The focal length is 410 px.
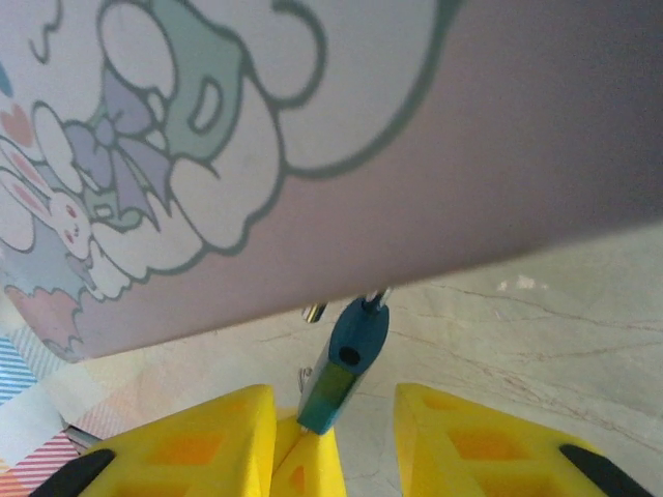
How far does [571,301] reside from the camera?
101 millimetres

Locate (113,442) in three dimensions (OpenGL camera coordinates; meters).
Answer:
(-0.035, -0.032, -0.066)

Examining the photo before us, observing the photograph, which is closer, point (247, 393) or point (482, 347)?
point (247, 393)

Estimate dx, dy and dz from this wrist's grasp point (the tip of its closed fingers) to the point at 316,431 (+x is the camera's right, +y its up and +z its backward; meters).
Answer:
(-0.004, -0.013, -0.015)

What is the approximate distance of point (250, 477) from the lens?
6.8 centimetres

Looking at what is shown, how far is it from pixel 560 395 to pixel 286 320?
0.333 feet

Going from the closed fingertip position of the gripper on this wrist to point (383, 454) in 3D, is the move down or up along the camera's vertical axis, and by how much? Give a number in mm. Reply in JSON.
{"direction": "down", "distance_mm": 53}

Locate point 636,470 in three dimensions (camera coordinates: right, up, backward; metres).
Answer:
(0.085, -0.061, -0.111)

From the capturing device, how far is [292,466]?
0.104m

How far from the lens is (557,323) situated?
0.105 meters

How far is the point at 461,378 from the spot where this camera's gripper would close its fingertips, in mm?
58

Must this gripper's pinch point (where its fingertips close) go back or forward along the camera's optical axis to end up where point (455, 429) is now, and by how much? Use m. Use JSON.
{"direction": "back", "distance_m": 0.023}

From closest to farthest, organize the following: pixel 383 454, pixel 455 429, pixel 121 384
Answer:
pixel 455 429 → pixel 383 454 → pixel 121 384

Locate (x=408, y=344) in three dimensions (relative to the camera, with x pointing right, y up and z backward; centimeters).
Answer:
(2.8, -3.2, -13.8)

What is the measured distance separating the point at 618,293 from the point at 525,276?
0.020 meters

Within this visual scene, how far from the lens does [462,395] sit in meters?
0.134

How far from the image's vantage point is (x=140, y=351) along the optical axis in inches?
11.19

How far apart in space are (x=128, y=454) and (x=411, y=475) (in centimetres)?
4.9

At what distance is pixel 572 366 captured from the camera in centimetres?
10.8

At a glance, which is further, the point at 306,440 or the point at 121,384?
the point at 121,384

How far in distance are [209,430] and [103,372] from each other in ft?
1.159

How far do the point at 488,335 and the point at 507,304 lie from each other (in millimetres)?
13

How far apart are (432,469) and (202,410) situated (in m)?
0.042

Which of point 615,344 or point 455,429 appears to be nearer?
point 455,429

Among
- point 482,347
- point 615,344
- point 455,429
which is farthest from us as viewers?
point 482,347

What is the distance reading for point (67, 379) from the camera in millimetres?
459

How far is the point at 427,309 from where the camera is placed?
127 mm
